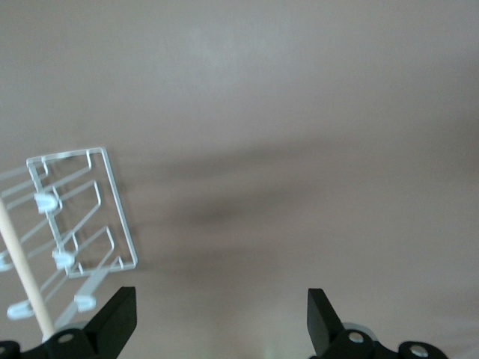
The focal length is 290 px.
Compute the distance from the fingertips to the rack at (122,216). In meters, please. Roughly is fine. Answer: 0.41 m.
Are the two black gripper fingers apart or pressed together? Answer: Apart
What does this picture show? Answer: A white wire rack with a pale rod across it stands out against a plain, slightly shiny grey surface, with two black gripper fingers at the bottom edge.
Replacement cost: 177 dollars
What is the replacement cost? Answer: The replacement cost is 177 dollars.
